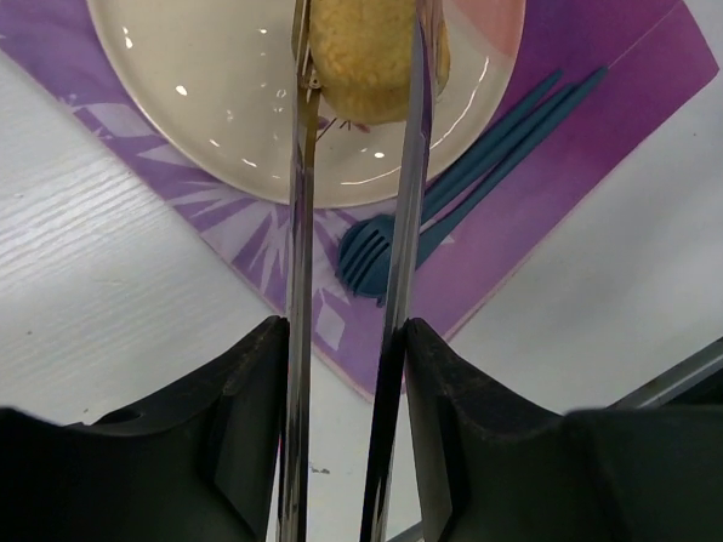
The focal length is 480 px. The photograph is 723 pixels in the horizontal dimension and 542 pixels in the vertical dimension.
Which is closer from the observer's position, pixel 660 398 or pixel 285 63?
pixel 285 63

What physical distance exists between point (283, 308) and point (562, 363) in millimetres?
187

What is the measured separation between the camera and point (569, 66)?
267 mm

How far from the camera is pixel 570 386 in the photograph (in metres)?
0.316

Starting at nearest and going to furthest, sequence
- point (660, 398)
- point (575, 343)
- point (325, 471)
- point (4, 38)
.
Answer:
point (4, 38) → point (325, 471) → point (575, 343) → point (660, 398)

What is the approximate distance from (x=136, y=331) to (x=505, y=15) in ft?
0.835

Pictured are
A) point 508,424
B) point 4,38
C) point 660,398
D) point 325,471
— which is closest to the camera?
point 508,424

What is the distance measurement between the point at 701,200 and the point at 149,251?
0.343 meters

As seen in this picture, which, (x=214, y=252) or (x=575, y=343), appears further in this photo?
(x=575, y=343)

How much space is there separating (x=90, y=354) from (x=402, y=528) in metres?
0.217

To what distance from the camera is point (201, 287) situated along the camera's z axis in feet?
0.817

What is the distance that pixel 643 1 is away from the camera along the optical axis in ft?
0.871

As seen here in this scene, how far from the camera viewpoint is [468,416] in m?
0.069

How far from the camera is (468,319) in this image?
287 mm

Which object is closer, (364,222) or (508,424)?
(508,424)

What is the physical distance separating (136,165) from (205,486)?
19.6 cm

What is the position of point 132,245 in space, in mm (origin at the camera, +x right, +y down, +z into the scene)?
(-114, -13, 237)

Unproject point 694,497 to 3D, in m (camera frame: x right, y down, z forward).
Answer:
(0.021, 0.014, 0.030)

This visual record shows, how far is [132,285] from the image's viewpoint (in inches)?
9.49

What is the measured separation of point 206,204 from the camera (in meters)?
0.234

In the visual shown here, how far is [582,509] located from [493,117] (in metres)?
0.259

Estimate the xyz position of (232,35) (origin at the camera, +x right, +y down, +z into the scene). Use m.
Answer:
(-0.060, -0.110, 0.221)

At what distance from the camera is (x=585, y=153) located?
0.279 metres
